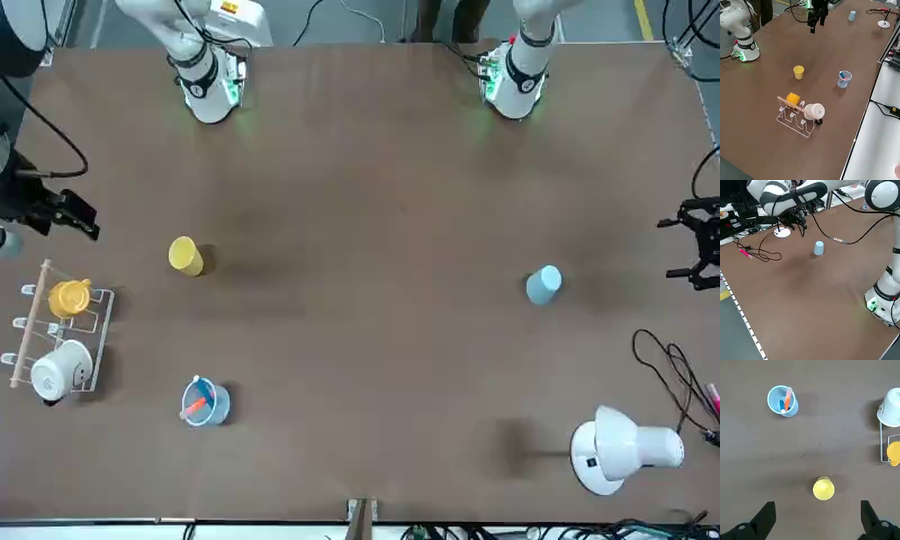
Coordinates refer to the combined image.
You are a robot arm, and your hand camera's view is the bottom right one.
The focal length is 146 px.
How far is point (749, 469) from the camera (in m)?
0.582
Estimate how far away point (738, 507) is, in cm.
59.8
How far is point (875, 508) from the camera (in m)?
0.607
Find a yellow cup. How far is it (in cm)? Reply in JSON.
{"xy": [823, 488], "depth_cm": 54.9}
